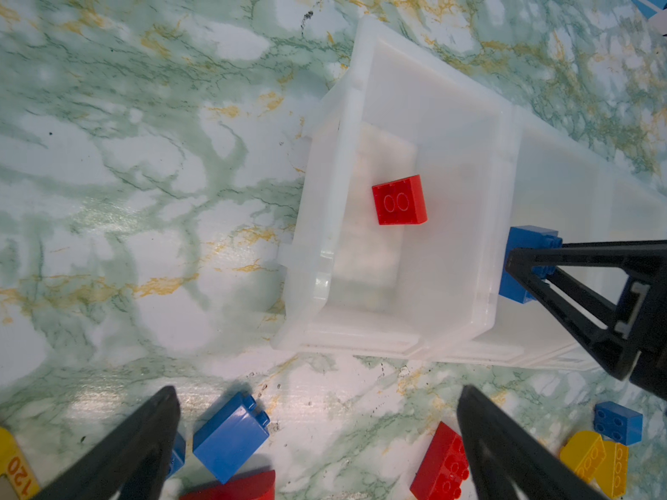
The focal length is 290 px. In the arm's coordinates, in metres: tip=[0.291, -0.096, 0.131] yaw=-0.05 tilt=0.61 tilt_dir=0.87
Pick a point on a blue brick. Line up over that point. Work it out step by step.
Blue brick: pixel (232, 434)
Going straight down, the gripper lands at: (246, 315)
Gap right in the picture ≈ -0.012 m
Gap up in the picture ≈ -0.070 m
Picture right, in the arm's axes = (cos(yaw), sin(yaw)) = (cos(-0.05), sin(-0.05)) = (0.999, -0.050)
Picture up, in the arm's axes = (-sin(yaw), cos(yaw)) = (0.050, 0.999)
Move = gap right × picture right + gap up × picture up = -0.012 × (0.999, -0.050) + (-0.070) × (0.050, 0.999) = (-0.015, -0.069) m
New position = tip + move = (0.291, -0.096) + (-0.015, -0.069) = (0.276, -0.165) m
Distance to move = √((-0.015)² + (-0.069)²) = 0.071 m
Lined up before moving (within 0.02 m)? 0.071 ≥ 0.02, so no
